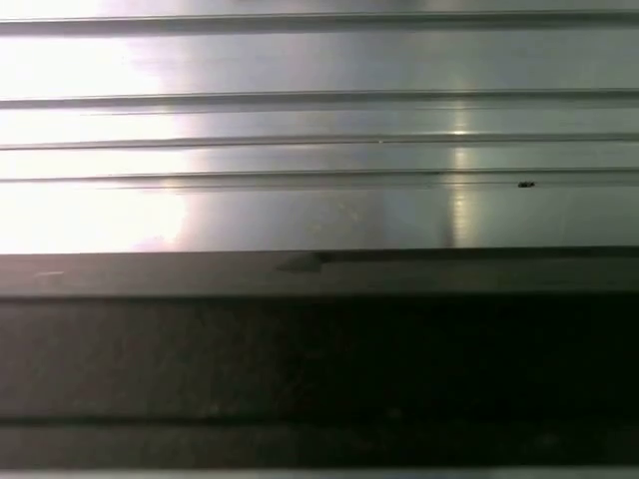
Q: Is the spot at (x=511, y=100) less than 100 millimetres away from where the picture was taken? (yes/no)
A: no
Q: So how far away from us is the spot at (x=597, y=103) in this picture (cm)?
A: roughly 20.1 centimetres
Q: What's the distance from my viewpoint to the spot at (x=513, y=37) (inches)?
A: roughly 7.8 inches
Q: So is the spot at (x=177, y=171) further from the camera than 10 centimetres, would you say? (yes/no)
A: yes
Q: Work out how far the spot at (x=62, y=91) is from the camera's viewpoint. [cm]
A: roughly 19.8 centimetres
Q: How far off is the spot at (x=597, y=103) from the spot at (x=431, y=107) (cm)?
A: roughly 8.5 centimetres
